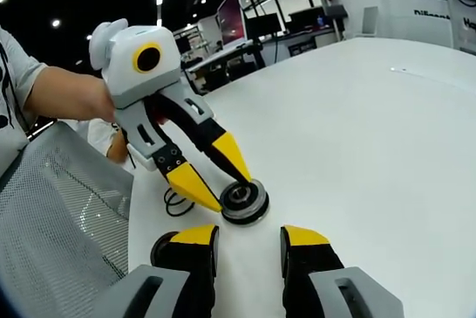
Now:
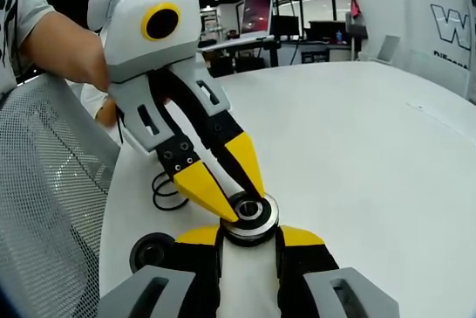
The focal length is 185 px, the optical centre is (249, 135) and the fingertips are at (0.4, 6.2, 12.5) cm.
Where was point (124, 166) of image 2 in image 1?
[139, 189]
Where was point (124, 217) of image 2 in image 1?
[144, 231]
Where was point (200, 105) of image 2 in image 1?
[190, 117]
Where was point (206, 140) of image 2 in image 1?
[199, 144]
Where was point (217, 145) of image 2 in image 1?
[207, 146]
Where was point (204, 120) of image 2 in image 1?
[194, 129]
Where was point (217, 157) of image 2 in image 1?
[210, 157]
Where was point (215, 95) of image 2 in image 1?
[200, 107]
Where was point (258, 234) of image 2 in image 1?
[248, 212]
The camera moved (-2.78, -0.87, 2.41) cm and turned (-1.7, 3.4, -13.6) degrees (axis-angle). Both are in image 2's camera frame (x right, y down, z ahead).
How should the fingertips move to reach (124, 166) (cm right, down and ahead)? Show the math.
Same point in image 1: (139, 189)
Lens distortion: significant, but it mostly cancels in the depth
Corrected for the turn = (139, 189) rotated by (1.7, -3.4, 13.6) degrees = (115, 156)
Shift in y = 156 − 166 = -10 px
Pixels from centre = 156 − 135 = 21 px
Depth = (focal length × move down − pixels from centre × move ahead) / shift = (185 × (-0.87) − 21 × 2.41) / (-10) = (-160.95 − 50.61) / (-10) = -211.56 / (-10) = 21.2 cm
Right of the camera ≈ -17.4 cm
Down from the camera ≈ 4.2 cm
Offset = (right, down, depth) − fingertips = (-17.4, 4.2, 21.2) − (0.4, 6.2, 12.5) = (-17.8, -2.0, 8.7) cm
If I closed now, would that point be between the fingertips? no
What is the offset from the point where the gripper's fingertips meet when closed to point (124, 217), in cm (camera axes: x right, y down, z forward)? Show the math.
Same point in image 1: (144, 231)
Lens distortion: too large to triangulate
Estimated depth ≈ 13.4 cm
Right of the camera ≈ -11.9 cm
Down from the camera ≈ 7.8 cm
Offset = (right, down, depth) − fingertips = (-11.9, 7.8, 13.4) − (0.4, 6.2, 12.5) = (-12.3, 1.6, 0.9) cm
If I closed now, would that point be between the fingertips? no
